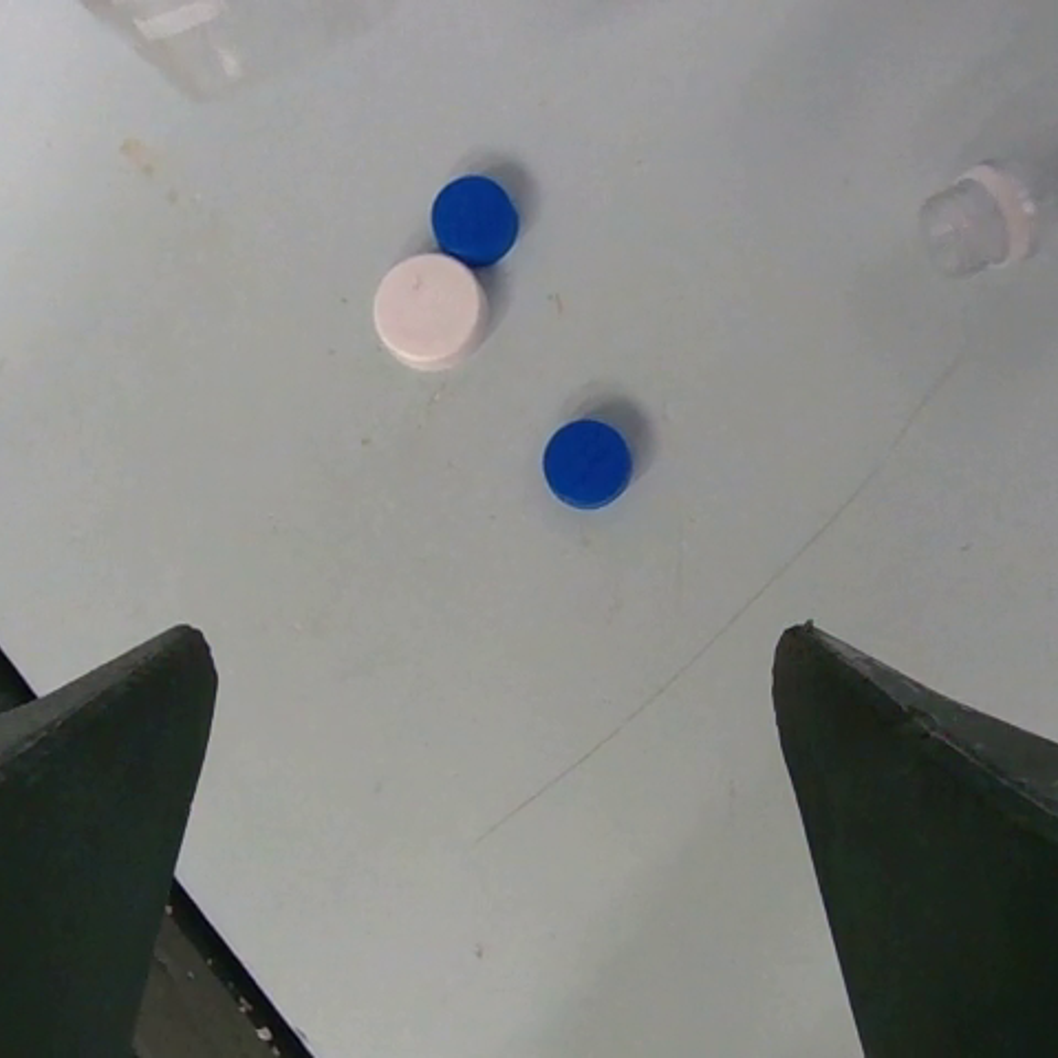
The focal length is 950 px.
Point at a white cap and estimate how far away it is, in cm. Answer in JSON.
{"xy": [428, 298], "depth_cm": 33.6}
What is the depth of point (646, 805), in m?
0.323
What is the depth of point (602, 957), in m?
0.322
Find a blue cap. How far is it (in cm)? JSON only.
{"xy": [474, 210], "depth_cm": 33.5}
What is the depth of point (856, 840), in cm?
11.3
